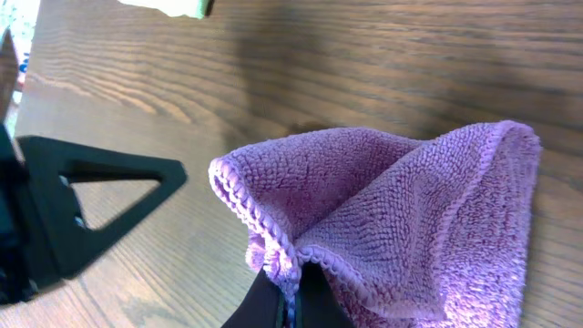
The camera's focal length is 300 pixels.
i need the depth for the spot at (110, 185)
36 cm

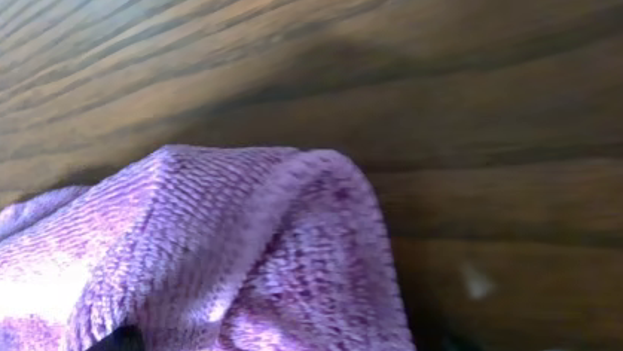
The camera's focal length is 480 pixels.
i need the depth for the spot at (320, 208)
10 cm

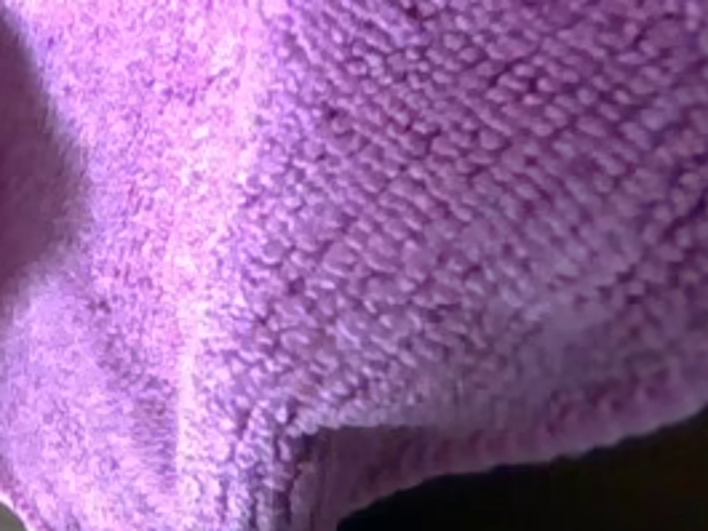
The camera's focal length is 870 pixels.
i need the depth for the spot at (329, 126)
7 cm

